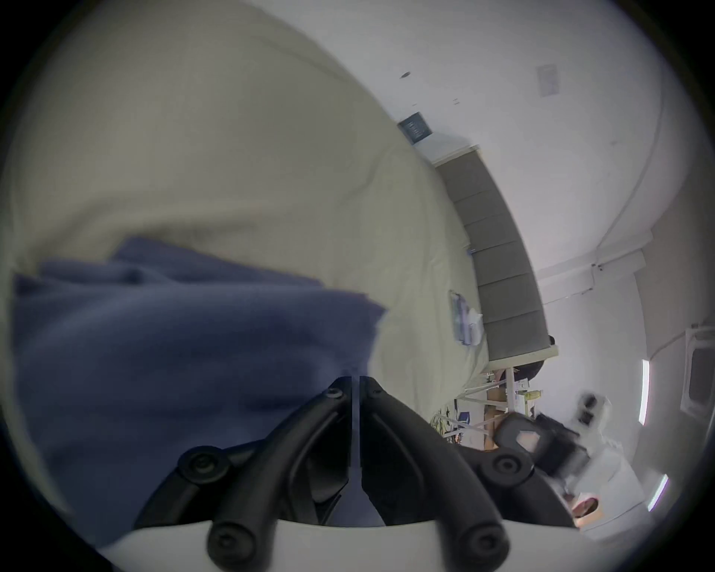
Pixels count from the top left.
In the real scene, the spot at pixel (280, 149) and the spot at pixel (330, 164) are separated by 3.9 inches, point to point.
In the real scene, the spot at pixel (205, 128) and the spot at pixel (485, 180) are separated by 47.3 inches, point to point.
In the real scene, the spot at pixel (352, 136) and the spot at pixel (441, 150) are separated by 40.3 inches, point to point.
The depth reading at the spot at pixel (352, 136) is 15.9 inches.
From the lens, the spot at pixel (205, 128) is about 5.1 inches away.
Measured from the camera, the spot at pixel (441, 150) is 43.1 inches away.
